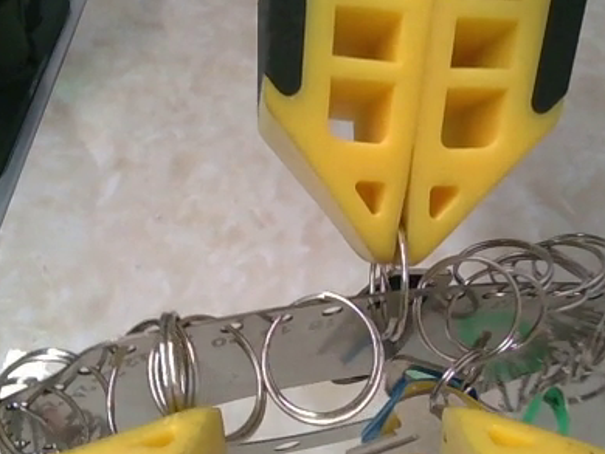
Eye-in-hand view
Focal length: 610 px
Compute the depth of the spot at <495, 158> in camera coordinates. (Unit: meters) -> 0.101 m.
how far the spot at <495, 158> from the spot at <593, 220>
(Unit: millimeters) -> 356 mm.
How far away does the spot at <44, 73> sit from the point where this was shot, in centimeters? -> 44.7 cm.
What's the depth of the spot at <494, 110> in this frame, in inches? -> 4.0 in.
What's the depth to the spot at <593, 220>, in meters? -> 0.414 m.
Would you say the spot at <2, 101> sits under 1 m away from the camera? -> Yes.
